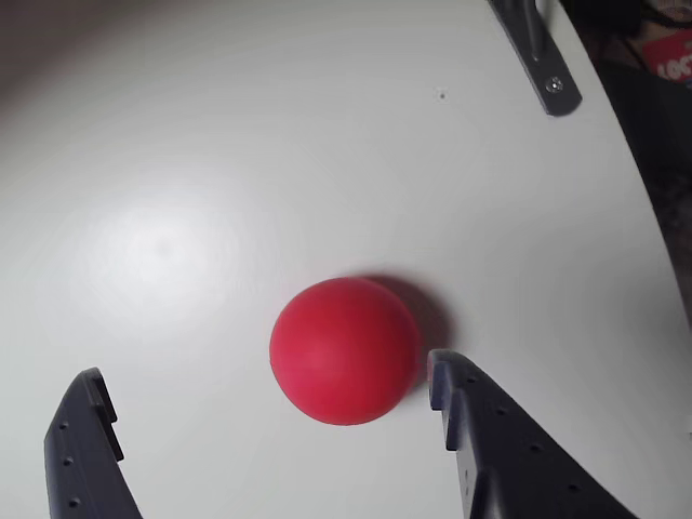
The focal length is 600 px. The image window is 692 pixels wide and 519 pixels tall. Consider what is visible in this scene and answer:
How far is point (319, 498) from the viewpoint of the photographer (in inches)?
10.42

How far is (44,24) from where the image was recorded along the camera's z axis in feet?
0.837

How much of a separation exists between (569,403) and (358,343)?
11.9 centimetres

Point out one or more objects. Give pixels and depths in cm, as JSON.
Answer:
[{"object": "metal bracket", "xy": [537, 54], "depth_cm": 24.0}]

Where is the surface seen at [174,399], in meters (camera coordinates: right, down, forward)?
(-0.103, 0.069, 0.262)

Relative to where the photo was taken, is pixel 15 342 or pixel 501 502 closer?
pixel 501 502

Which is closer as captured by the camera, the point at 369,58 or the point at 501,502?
the point at 501,502

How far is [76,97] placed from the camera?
0.258 m

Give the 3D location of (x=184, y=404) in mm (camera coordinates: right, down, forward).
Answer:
(-98, 72, 262)

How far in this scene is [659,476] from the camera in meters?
0.266

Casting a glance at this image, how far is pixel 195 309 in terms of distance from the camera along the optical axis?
0.860ft

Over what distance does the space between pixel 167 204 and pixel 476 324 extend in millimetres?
154

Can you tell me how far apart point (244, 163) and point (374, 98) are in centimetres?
6.6

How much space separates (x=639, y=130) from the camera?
0.391 meters

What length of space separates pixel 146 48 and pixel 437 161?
15.7 centimetres

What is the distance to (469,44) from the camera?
261 millimetres

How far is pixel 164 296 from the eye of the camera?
0.858 ft

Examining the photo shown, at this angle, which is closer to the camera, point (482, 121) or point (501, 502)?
point (501, 502)
